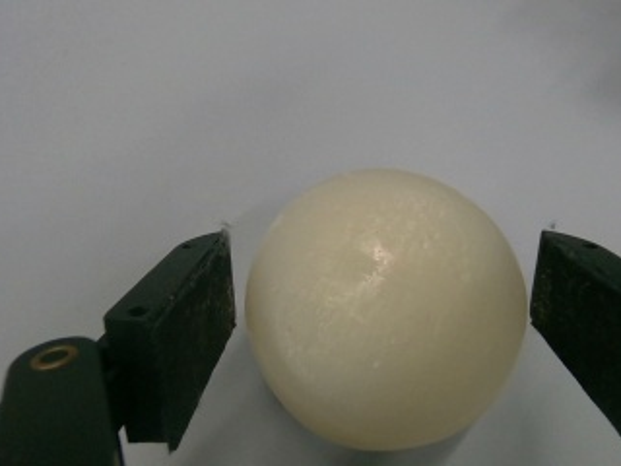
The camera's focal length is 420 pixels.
Q1. Tell me if the ball at pixel [385, 309] is nearer to the camera than 4.5 cm. Write 1 for yes and 0 for no.
A1. 0

Q2. What's the distance between the ball at pixel [385, 309] and the spot at pixel [183, 127]?
A2. 10.5 cm

Q3. Tell me how far it is between the spot at pixel [618, 371] and the spot at pixel [216, 243].
A3. 8.0 cm

